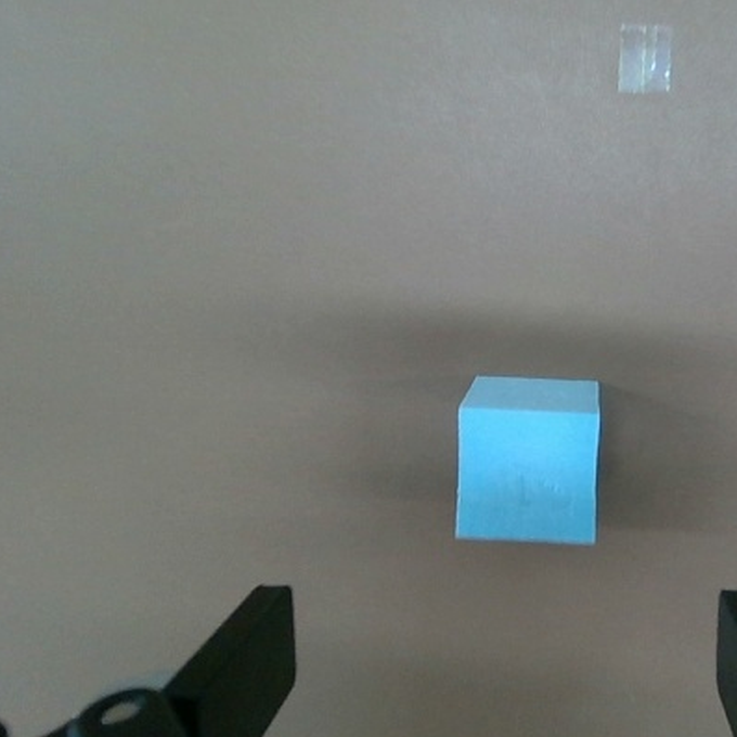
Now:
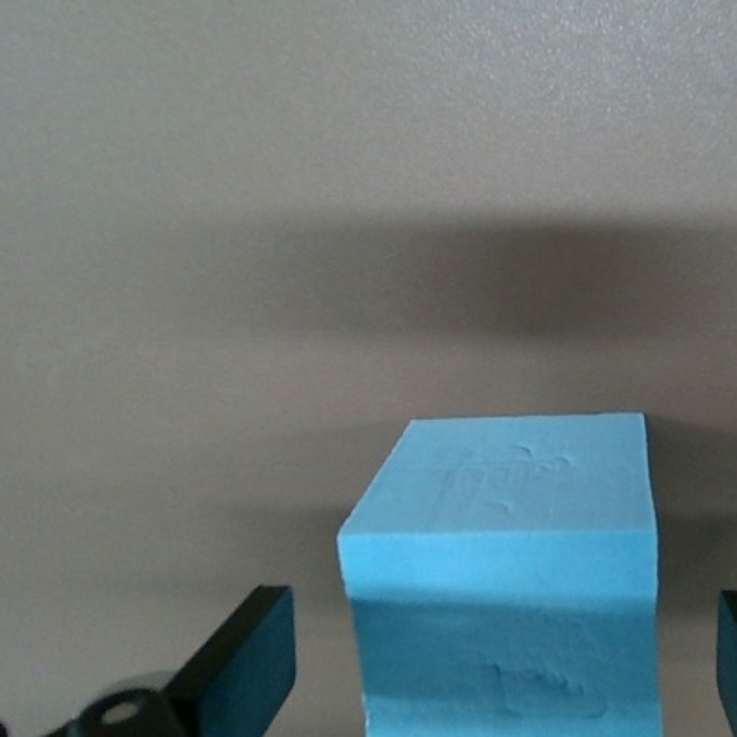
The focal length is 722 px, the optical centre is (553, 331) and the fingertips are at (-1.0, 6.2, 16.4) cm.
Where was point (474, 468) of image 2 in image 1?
[515, 393]
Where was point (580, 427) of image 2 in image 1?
[565, 383]
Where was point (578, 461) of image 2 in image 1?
[564, 393]
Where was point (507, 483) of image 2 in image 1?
[532, 398]
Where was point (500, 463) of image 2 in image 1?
[527, 392]
